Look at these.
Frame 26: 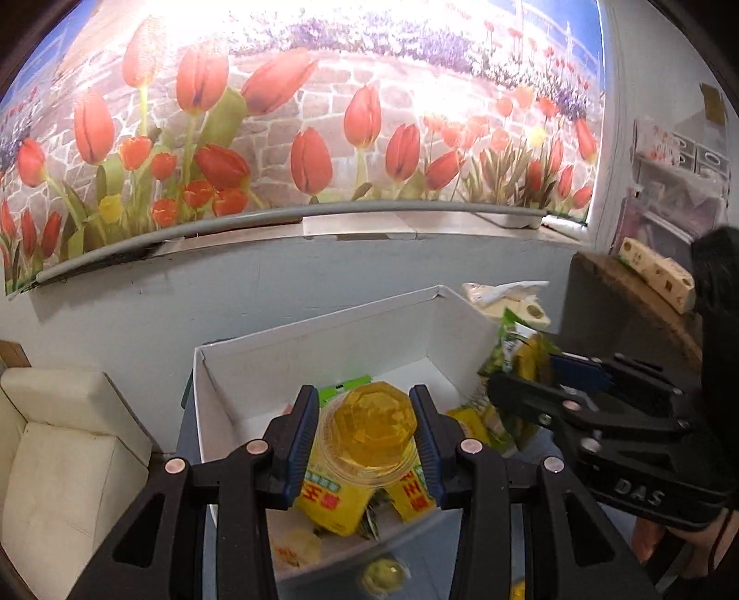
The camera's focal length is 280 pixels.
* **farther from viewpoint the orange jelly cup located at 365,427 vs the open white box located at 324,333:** The open white box
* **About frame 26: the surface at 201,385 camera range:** 21cm
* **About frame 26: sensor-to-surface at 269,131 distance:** 31cm
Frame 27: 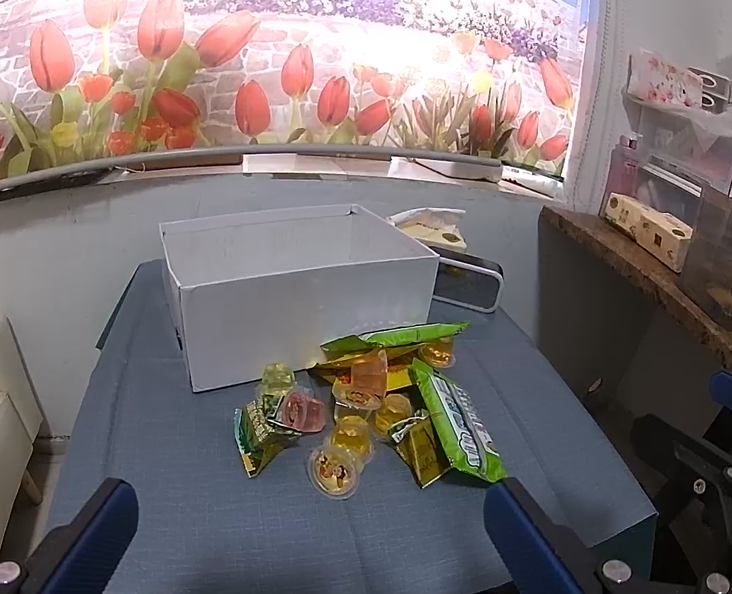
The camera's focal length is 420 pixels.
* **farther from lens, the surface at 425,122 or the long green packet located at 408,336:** The surface at 425,122
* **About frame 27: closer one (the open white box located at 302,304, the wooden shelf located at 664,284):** The open white box
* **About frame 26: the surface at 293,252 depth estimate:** 45cm
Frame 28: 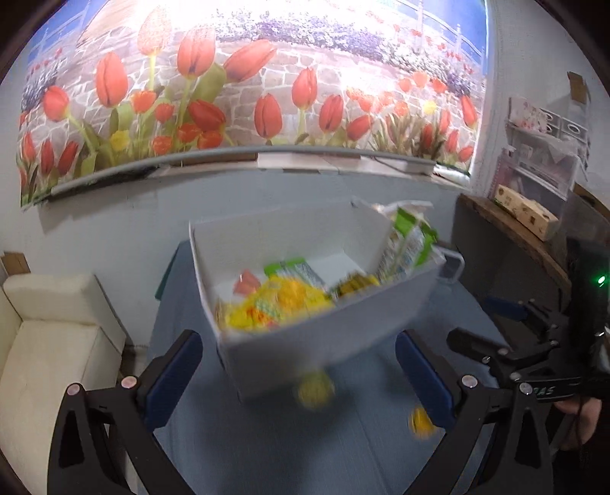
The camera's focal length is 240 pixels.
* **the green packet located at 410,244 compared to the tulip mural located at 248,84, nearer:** The green packet
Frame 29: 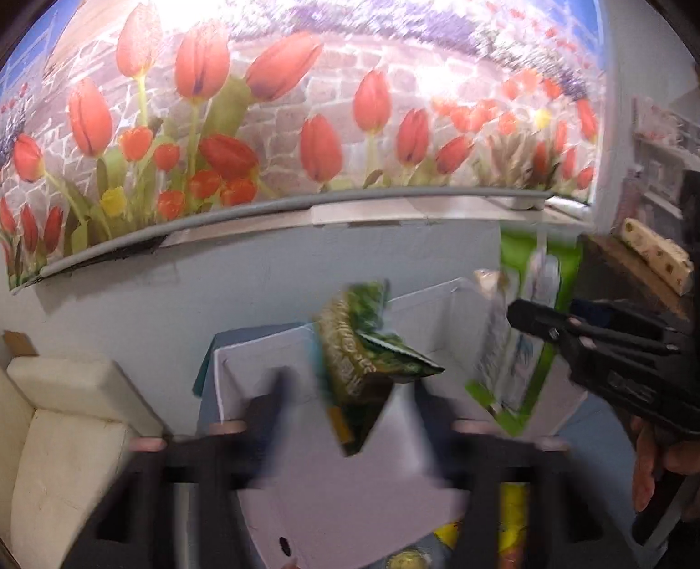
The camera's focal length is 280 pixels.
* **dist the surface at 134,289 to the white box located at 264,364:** 38cm
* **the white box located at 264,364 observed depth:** 26cm
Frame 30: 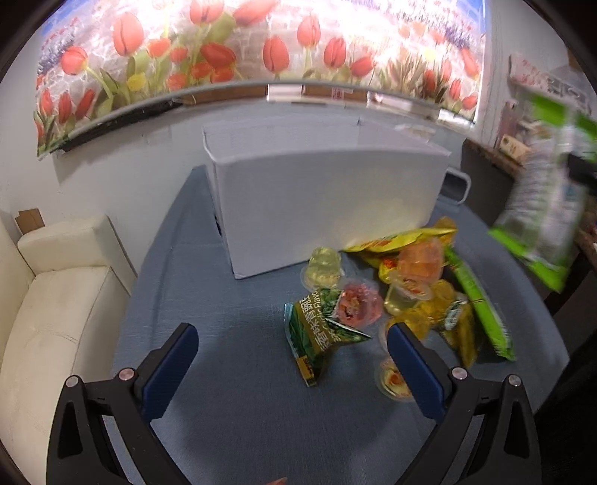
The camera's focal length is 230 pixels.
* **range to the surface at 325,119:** 34cm
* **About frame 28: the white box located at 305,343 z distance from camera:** 20cm
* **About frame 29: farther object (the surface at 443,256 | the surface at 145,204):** The surface at 443,256
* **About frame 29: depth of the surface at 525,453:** 6cm
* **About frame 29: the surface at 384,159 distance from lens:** 39cm
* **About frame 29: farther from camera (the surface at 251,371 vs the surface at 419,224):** The surface at 419,224
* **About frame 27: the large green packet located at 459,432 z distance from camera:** 35cm
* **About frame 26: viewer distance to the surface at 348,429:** 9cm
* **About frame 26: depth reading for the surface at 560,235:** 61cm
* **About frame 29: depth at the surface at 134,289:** 43cm
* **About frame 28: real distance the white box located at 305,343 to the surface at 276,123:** 44cm
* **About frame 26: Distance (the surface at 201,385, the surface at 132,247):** 30cm
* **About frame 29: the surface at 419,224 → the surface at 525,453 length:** 45cm
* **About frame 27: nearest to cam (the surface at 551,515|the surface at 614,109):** The surface at 551,515
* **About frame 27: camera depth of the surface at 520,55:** 76cm
